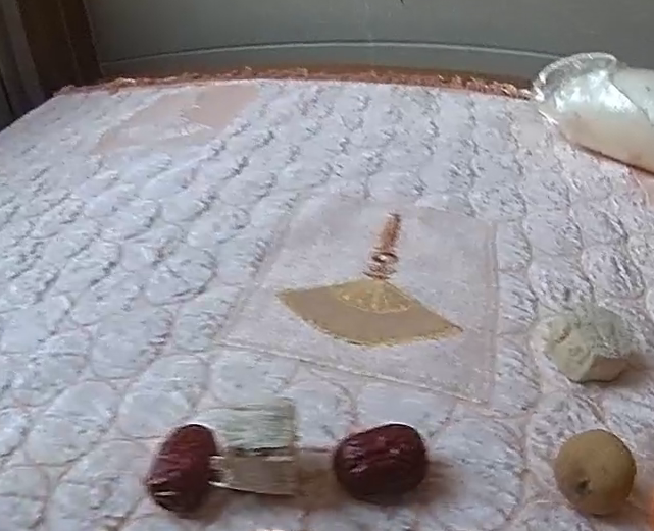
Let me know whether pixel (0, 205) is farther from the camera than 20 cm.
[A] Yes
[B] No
[A]

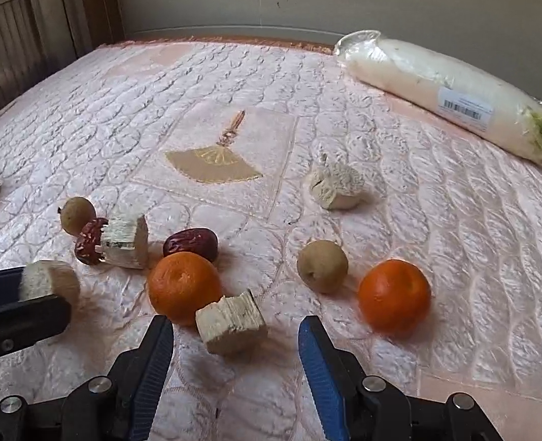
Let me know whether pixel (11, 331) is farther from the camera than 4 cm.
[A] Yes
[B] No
[A]

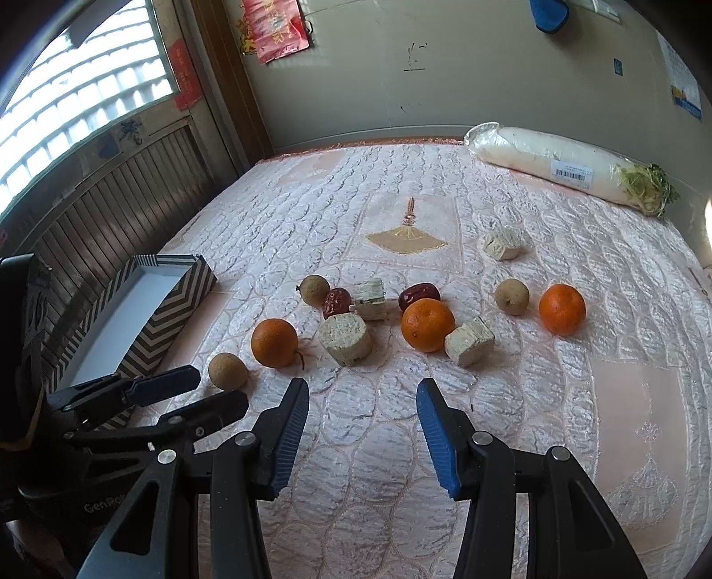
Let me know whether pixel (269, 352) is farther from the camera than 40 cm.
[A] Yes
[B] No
[B]

